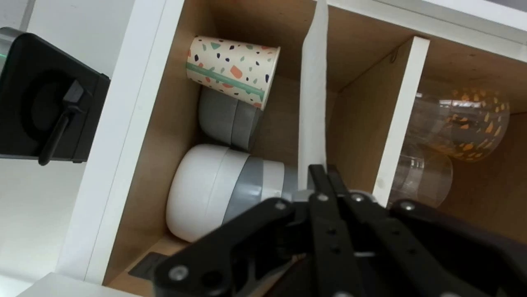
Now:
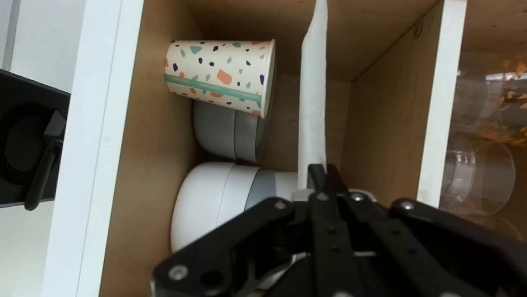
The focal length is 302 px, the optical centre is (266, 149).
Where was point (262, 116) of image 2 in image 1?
[262, 109]
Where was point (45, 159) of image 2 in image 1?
[60, 121]
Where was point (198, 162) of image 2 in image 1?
[197, 142]
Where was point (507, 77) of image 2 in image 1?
[454, 103]
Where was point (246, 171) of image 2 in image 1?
[239, 156]
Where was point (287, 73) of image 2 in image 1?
[282, 76]
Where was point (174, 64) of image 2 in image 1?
[196, 55]
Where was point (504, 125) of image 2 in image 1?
[449, 140]
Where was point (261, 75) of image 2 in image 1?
[266, 74]
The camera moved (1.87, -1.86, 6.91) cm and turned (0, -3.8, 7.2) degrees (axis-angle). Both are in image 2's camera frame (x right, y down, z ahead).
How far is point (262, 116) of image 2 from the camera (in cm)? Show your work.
Match in image 1: (262, 109)
Lens distortion: small
With the camera's turn undone = (262, 109) rotated by (0, 3.8, -7.2) degrees = (277, 109)
Disparity in x = 277 - 262 = 15 px
Pixels from centre = 277 - 266 = 11 px
Depth = (focal length * move right - pixels from centre * move ahead) / disparity = (302 * 1.87 - 11 * 6.91) / 15 = (564.74 - 76.01) / 15 = 488.73 / 15 = 32.6 cm
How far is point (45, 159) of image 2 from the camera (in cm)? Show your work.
Match in image 1: (60, 121)
Lens distortion: small
With the camera's turn undone = (60, 121) rotated by (0, 3.8, -7.2) degrees = (86, 146)
Disparity in x = 86 - 45 = 41 px
Pixels from centre = 86 - 266 = -180 px
Depth = (focal length * move right - pixels from centre * move ahead) / disparity = (302 * 1.87 - (-180) * 6.91) / 41 = (564.74 - (-1243.8)) / 41 = 1808.54 / 41 = 44.1 cm
